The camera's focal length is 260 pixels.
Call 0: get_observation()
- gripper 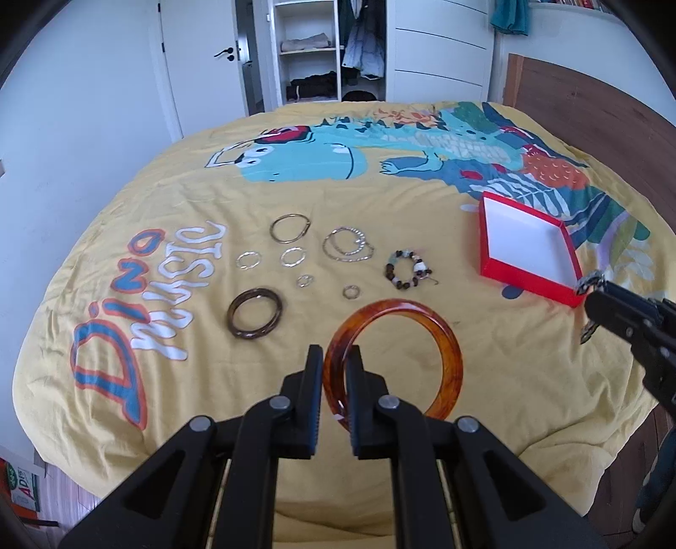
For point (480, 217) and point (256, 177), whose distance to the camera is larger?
Point (256, 177).

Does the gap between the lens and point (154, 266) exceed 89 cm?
No.

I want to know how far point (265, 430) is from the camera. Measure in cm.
6.3 cm.

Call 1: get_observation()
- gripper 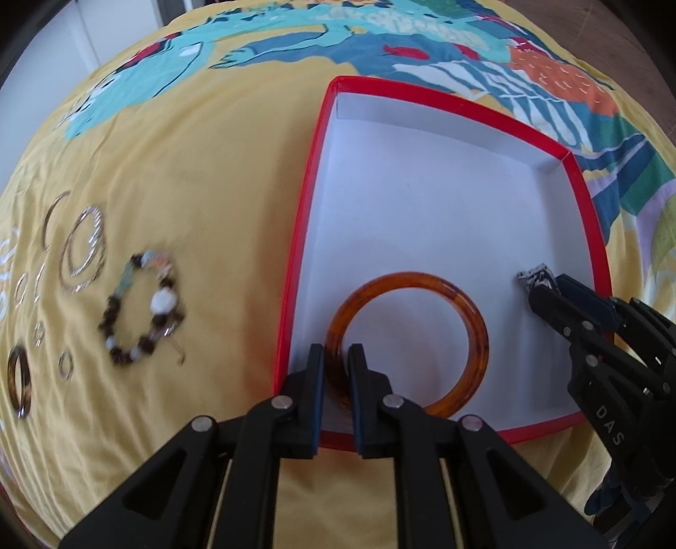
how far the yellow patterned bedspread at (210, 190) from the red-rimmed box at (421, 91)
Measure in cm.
15.4 cm.

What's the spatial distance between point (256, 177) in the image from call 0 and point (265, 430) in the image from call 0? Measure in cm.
59.6 cm.

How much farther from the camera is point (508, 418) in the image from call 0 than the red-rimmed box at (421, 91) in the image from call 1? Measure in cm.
8.3 cm.

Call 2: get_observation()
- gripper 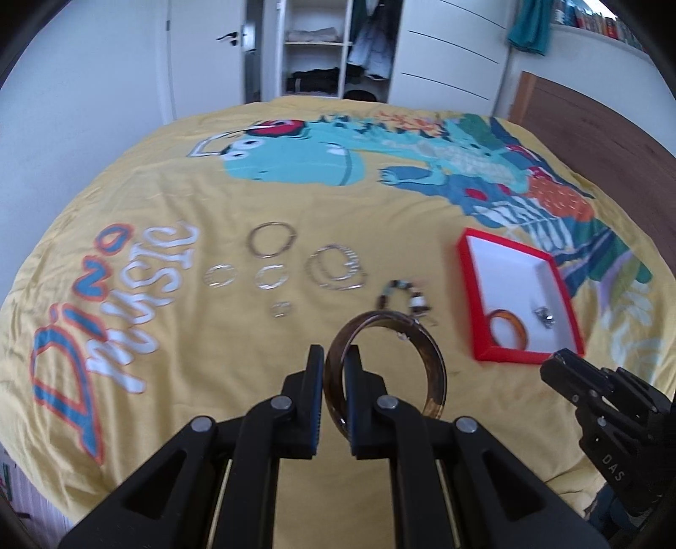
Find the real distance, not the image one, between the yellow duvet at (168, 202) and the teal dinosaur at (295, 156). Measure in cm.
30.2 cm.

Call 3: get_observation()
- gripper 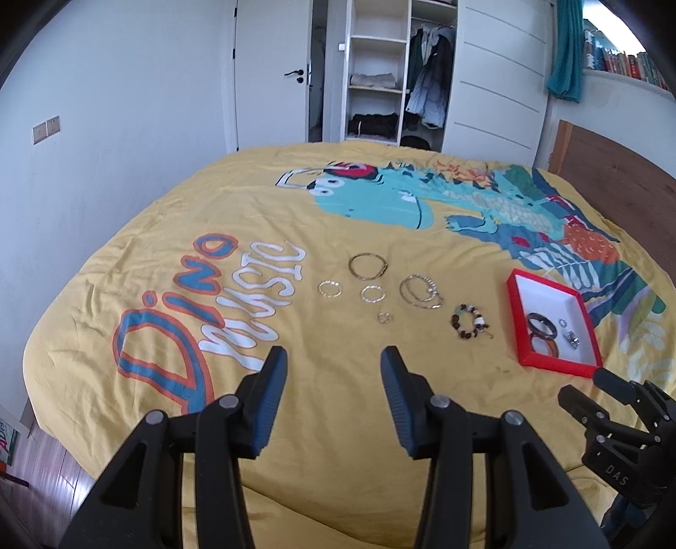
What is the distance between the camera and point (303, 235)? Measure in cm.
53.3 cm.

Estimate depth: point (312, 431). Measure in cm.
24.7 cm.

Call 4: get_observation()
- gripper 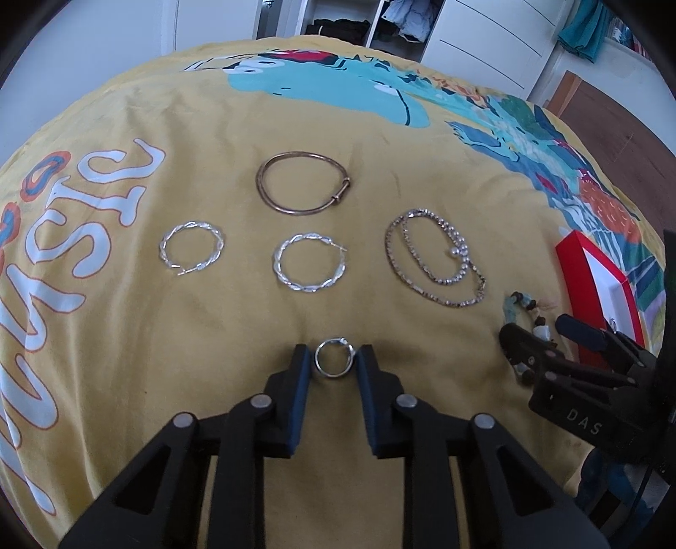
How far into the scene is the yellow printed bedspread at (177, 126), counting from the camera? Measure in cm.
18.4 cm.

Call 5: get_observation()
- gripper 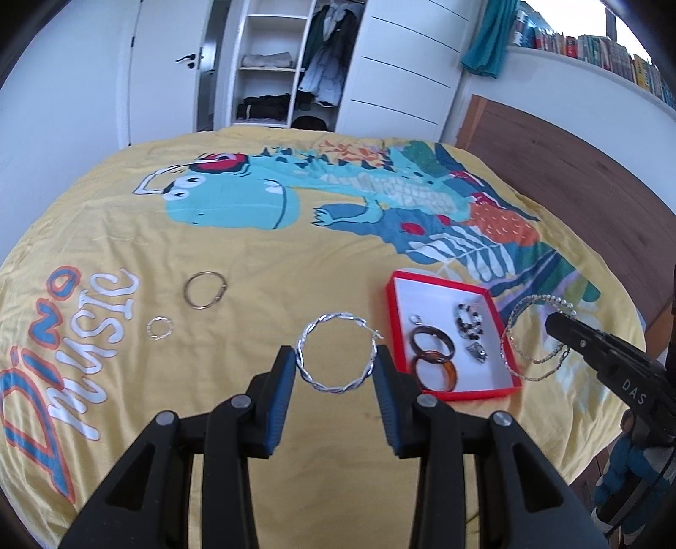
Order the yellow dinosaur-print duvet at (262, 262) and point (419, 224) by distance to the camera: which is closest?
The yellow dinosaur-print duvet at (262, 262).

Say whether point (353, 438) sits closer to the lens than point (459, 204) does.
Yes.

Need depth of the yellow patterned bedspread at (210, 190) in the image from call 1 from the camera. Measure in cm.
14.6 cm.

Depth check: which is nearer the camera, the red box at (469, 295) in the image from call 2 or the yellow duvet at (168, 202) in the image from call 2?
The red box.

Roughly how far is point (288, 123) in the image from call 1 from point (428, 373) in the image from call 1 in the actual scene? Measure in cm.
18.7 cm.

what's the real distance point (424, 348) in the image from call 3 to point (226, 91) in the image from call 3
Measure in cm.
252.0 cm.

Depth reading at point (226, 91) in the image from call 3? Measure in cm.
169.3 cm.

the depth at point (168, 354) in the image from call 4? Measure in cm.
9.6 cm.

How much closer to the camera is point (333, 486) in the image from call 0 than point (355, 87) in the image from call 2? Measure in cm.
132.4 cm.

